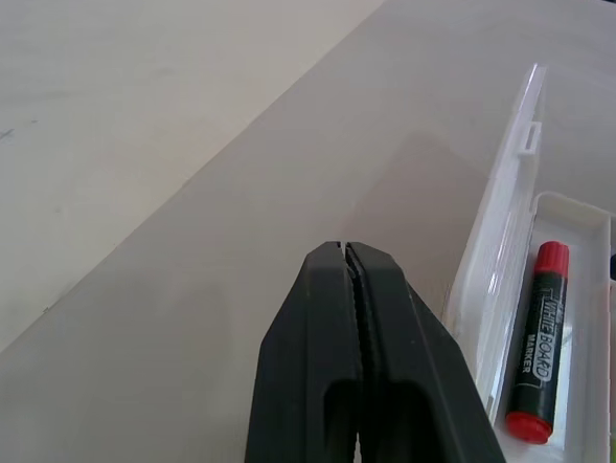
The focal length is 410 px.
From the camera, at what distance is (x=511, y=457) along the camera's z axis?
16.9 cm

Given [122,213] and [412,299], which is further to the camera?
[122,213]

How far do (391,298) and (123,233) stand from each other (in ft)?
0.688

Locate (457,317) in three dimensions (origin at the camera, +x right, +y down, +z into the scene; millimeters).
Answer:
(34, 20, 93)

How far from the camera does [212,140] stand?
0.973ft

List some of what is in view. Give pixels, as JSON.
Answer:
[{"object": "open pencil case", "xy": [503, 249]}]

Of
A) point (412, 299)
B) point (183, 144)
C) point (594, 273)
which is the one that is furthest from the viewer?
point (183, 144)

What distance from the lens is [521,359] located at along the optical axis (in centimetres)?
18.6

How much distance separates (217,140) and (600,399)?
26.9 centimetres

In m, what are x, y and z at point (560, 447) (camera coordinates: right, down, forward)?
(0.108, 0.093, 0.173)

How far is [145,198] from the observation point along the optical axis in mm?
259

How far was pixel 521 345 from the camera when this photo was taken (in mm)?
195

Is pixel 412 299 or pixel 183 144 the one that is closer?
pixel 412 299

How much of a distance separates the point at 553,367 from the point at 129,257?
0.722 ft

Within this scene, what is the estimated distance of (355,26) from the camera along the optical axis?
0.426 meters

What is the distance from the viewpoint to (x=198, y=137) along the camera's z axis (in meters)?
0.297

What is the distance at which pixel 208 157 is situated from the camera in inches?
11.28

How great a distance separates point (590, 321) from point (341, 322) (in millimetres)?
209
